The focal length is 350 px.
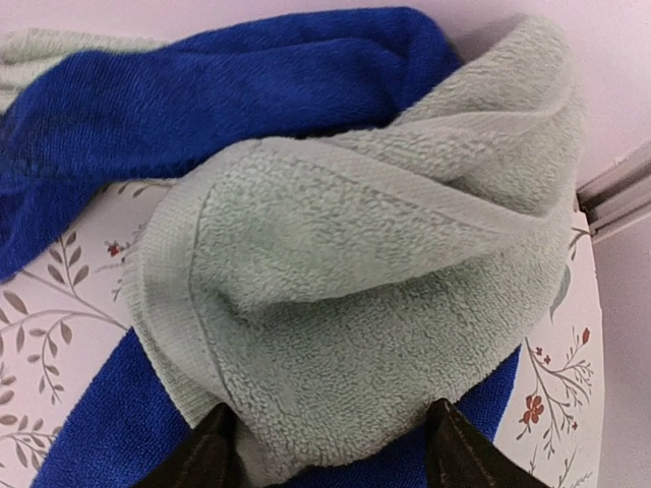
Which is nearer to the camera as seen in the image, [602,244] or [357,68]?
[357,68]

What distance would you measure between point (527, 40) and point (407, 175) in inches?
2.58

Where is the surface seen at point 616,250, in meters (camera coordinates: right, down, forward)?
(0.202, 0.006, 0.183)

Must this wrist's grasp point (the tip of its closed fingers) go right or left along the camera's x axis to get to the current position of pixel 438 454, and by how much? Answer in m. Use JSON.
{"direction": "right", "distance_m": 0.027}

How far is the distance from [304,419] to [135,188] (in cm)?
10.0

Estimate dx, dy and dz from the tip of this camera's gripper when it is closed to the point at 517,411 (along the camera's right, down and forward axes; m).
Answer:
(0.078, 0.019, 0.025)

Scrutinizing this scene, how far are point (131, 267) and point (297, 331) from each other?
2.06 inches

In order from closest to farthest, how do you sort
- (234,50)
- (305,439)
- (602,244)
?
(305,439) → (234,50) → (602,244)

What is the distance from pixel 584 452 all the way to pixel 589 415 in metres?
0.020

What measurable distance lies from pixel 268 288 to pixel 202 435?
0.135 ft

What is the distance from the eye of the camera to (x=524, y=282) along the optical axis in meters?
0.111

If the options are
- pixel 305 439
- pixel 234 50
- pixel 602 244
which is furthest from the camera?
pixel 602 244

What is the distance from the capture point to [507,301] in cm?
10.7

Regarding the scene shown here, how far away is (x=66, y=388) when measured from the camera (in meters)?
0.087

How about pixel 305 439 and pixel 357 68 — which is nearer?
pixel 305 439

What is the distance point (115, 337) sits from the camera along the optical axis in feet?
0.321

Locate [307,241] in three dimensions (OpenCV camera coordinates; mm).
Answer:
(-5, 0, 80)

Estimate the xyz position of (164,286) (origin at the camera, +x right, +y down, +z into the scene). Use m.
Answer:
(-0.041, 0.011, 0.080)

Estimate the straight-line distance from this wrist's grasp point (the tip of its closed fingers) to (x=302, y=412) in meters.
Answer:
0.017

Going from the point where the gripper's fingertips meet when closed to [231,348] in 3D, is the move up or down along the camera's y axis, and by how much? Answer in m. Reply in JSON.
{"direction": "up", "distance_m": 0.025}

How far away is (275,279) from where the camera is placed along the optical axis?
0.085m

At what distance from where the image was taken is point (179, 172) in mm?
90

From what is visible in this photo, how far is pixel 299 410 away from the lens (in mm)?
81

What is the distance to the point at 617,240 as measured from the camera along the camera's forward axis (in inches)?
7.22

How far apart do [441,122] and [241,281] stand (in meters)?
0.065

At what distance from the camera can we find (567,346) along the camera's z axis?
0.441 feet
